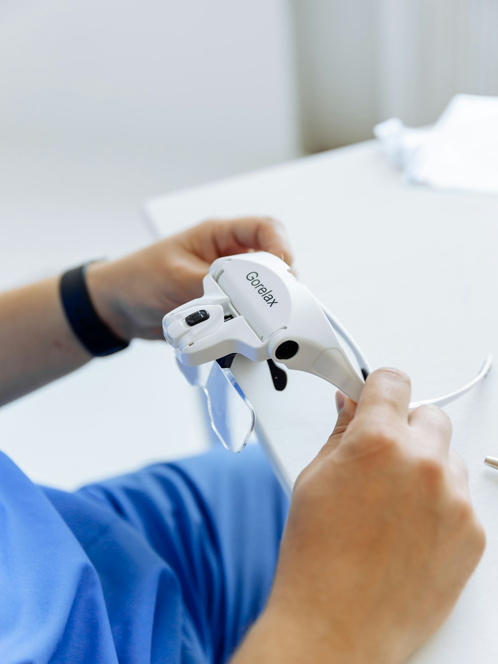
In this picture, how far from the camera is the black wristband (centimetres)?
Approximately 64 centimeters.

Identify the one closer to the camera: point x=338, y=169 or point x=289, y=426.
Point x=289, y=426.

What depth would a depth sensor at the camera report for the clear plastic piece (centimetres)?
Approximately 52 centimeters.

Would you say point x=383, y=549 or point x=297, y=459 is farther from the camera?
Point x=297, y=459.

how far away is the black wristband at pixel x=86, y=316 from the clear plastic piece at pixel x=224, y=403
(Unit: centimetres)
Approximately 16 centimeters.

